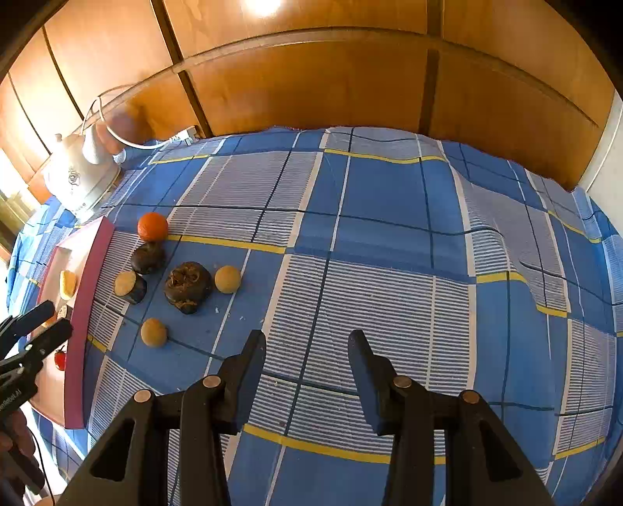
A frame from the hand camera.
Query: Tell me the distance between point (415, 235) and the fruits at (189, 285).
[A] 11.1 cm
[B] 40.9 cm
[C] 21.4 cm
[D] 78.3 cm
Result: [C] 21.4 cm
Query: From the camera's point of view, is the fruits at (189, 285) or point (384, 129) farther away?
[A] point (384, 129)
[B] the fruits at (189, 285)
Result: [A] point (384, 129)
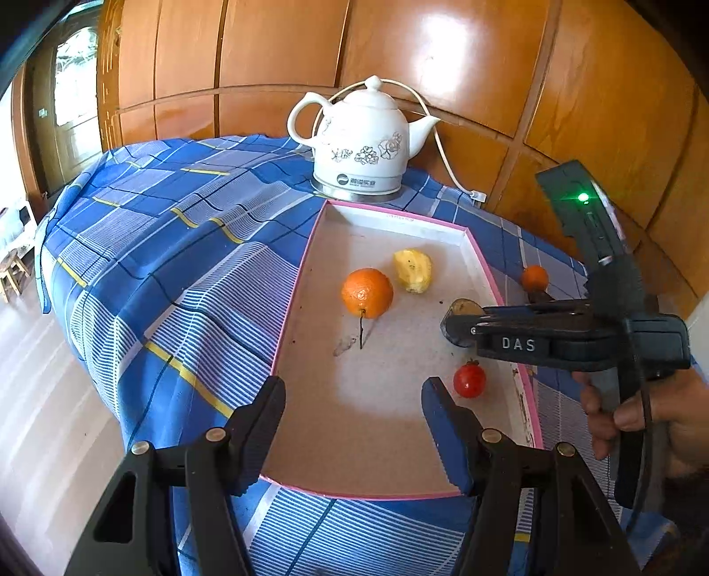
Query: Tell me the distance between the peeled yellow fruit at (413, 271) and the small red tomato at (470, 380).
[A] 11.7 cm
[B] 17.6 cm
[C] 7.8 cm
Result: [A] 11.7 cm
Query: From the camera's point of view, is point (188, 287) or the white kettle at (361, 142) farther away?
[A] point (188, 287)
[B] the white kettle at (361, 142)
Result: [B] the white kettle at (361, 142)
